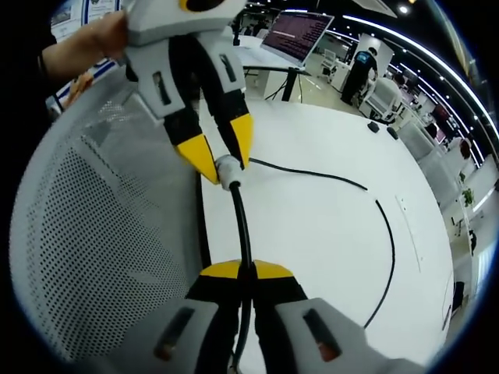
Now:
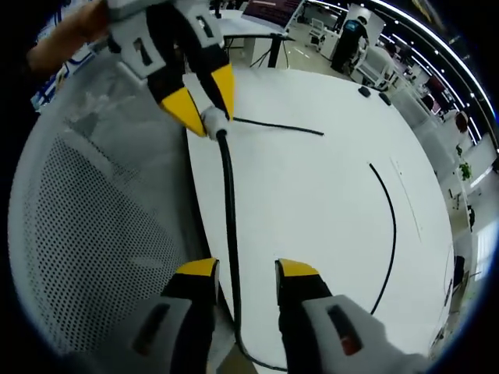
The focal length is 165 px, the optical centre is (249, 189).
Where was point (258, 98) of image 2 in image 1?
[273, 134]
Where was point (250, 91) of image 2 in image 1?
[265, 127]
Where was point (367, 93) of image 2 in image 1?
[376, 128]
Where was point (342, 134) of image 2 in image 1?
[350, 172]
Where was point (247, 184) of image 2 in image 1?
[259, 220]
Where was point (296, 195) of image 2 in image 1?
[304, 234]
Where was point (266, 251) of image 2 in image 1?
hidden
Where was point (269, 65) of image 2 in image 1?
[283, 98]
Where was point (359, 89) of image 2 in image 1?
[368, 125]
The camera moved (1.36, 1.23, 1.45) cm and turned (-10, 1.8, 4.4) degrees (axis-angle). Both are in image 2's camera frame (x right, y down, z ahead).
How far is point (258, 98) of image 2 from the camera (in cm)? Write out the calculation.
In image 1: (273, 134)
Lens distortion: too large to triangulate
Depth by eye ≈ 37.8 cm
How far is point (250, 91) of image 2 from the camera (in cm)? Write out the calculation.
In image 1: (265, 127)
Lens distortion: too large to triangulate
Depth by eye ≈ 38.8 cm
